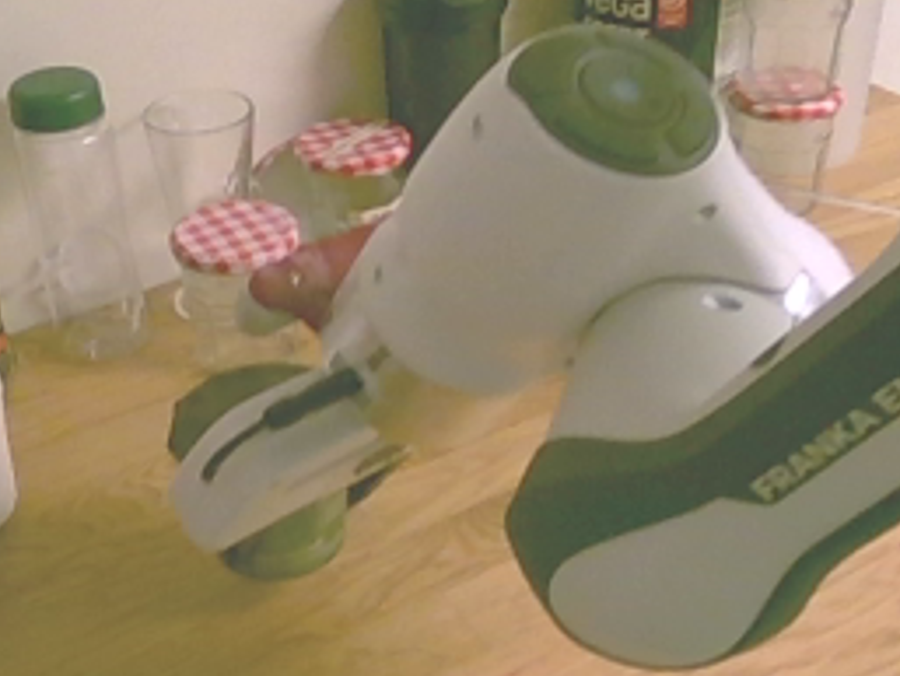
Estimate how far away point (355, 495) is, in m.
0.736
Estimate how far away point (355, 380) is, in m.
0.550
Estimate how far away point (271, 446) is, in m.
0.544
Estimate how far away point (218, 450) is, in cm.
55.6
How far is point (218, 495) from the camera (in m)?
0.566
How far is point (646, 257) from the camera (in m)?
0.467
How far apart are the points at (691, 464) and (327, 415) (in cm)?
19.4
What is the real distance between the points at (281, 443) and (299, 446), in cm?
0.7
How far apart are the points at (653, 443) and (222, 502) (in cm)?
21.4
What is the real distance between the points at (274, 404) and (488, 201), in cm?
12.5
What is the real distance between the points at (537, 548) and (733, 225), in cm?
12.6
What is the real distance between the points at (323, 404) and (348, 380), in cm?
1.4
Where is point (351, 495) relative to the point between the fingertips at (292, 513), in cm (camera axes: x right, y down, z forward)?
3.2, -0.9, 0.9
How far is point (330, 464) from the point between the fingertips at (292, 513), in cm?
14.6
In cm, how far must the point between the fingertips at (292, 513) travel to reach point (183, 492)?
15.1
